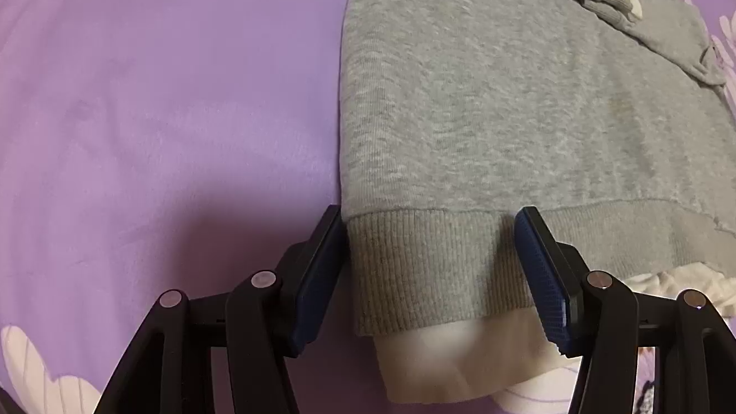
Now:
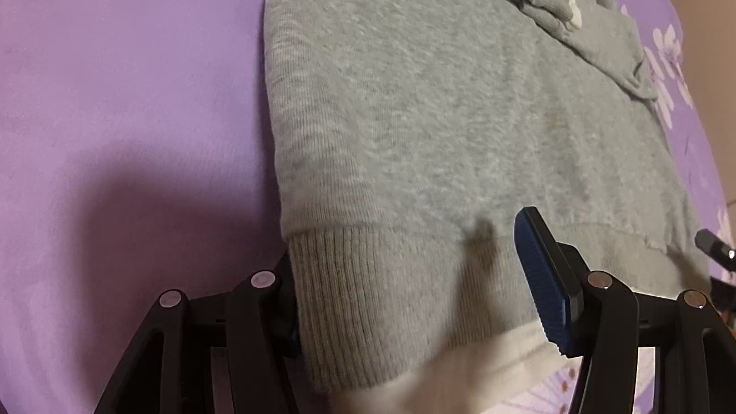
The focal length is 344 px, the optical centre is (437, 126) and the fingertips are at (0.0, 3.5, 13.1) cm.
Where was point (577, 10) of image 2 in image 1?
[636, 1]
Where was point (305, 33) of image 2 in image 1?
[384, 38]
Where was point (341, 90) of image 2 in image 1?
[419, 82]
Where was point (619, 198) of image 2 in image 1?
[687, 177]
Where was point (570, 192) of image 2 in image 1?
[637, 169]
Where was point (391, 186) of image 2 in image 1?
[464, 160]
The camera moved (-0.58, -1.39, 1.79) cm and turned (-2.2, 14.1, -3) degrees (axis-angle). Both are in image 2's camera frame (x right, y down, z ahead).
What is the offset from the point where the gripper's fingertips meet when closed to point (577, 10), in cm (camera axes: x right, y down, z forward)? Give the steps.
Match in image 1: (636, 1)
Lens distortion: too large to triangulate
Estimated depth ≈ 30.3 cm
Right of the camera ≈ 13.7 cm
Down from the camera ≈ -11.3 cm
From the fingertips = (right, down, depth) − fingertips = (13.7, -11.3, 30.3) − (0.0, 3.5, 13.1) = (13.7, -14.8, 17.2) cm
Between the fingers? no
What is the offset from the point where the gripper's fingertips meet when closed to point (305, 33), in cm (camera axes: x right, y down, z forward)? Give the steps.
Match in image 1: (384, 38)
Lens distortion: too large to triangulate
Estimated depth ≈ 12.7 cm
Right of the camera ≈ -5.3 cm
Down from the camera ≈ -3.7 cm
From the fingertips = (right, down, depth) − fingertips = (-5.3, -3.7, 12.7) − (0.0, 3.5, 13.1) = (-5.3, -7.2, -0.4) cm
Between the fingers? no
